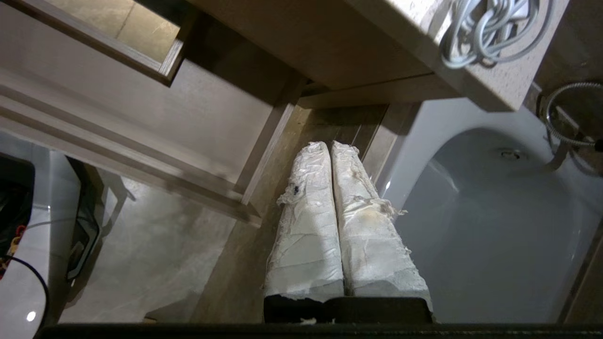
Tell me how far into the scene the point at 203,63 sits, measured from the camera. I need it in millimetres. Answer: Around 665 mm
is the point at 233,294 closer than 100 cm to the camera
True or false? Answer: True
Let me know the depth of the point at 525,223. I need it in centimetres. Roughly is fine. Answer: Around 78 cm
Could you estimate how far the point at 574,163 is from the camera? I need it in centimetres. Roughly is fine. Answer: Around 67 cm
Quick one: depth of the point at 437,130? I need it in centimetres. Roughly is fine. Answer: Around 54 cm
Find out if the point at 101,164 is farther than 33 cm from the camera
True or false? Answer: True
